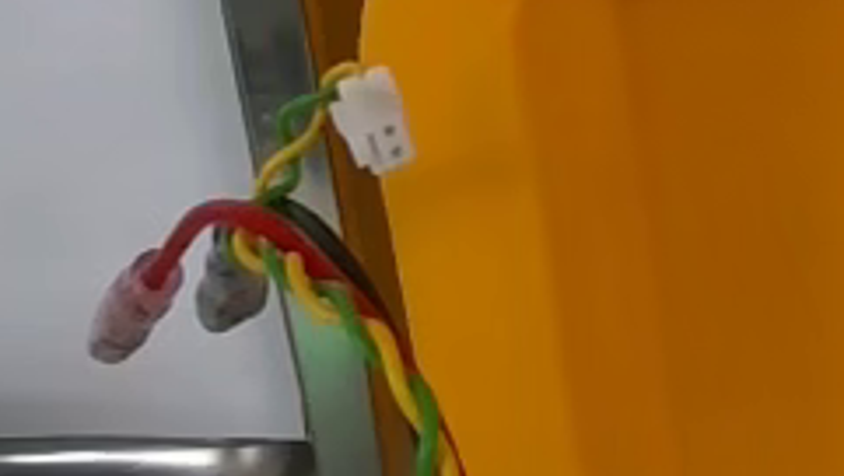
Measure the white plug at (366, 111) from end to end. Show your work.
Physical span: about 1.1 cm
Endpoints: (356, 68), (383, 176)
Span in pixels = sqrt((383 - 356)^2 + (176 - 68)^2) = 111 px
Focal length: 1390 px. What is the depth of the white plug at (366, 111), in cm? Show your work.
Depth = focal length * physical span / span in pixels = 1390 * 1.1 / 111 = 13.8 cm
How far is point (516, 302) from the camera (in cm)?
14.9
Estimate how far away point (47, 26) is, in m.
0.216
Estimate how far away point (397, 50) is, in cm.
13.9
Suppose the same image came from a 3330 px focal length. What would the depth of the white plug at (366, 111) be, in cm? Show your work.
Depth = focal length * physical span / span in pixels = 3330 * 1.1 / 111 = 33.0 cm
